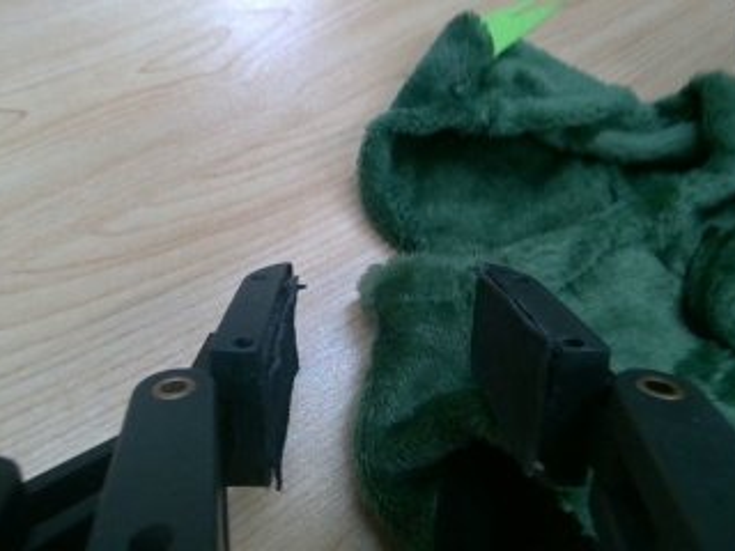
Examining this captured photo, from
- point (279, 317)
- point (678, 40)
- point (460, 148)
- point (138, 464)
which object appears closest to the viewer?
point (138, 464)

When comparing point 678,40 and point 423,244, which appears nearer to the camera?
point 423,244

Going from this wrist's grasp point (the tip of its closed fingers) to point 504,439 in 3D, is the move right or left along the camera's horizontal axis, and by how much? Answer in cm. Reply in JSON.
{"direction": "right", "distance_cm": 2.1}

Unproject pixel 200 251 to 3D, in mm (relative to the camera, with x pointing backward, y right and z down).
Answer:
(-136, -47, -7)

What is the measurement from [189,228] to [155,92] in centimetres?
5.3

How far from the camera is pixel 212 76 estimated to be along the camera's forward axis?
165mm

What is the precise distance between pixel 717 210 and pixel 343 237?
0.106 meters

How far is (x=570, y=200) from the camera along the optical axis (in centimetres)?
15.8

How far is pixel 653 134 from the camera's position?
16.1 cm

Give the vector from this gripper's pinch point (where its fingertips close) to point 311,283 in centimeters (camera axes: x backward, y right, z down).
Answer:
(-2.5, -1.8, -0.5)

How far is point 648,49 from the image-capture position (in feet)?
0.709

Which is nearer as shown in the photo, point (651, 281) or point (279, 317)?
point (279, 317)

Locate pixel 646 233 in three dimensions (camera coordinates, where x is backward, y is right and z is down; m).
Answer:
(-0.145, 0.078, -0.012)

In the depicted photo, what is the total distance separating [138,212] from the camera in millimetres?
138

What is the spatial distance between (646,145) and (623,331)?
63mm

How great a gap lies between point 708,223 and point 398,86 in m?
0.105

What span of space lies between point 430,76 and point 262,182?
60mm

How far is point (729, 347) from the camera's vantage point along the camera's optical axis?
0.426 feet

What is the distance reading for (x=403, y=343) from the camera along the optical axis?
4.55 inches

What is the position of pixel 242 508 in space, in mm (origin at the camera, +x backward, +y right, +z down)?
(-111, -28, 53)

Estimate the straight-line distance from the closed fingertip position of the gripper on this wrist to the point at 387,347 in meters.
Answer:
0.010

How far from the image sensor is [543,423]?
0.244 ft

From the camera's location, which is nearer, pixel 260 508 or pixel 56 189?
pixel 260 508

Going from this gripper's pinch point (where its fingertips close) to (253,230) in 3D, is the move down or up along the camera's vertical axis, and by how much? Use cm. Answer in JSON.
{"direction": "up", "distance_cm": 2.0}

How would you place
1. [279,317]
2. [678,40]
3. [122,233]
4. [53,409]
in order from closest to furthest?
[279,317] → [53,409] → [122,233] → [678,40]

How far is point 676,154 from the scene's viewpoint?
157mm

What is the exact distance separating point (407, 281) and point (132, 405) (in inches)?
2.74
